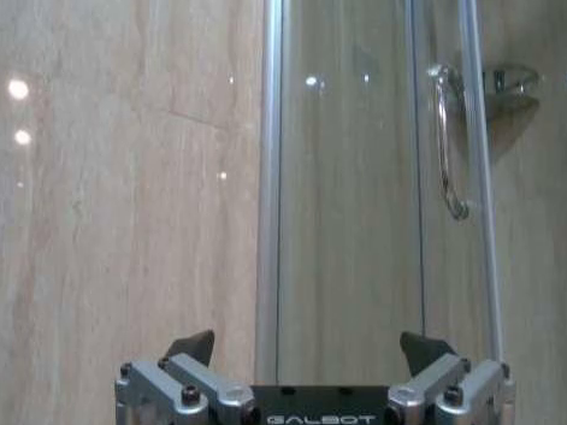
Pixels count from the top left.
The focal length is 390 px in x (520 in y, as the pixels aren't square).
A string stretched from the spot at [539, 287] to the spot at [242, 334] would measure 93.6 cm.
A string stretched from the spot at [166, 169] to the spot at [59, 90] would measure 20.5 cm.
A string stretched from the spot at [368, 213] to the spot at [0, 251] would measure 58.2 cm.
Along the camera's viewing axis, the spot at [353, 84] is 71.4 cm out.
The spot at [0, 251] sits 60.6 cm from the camera.
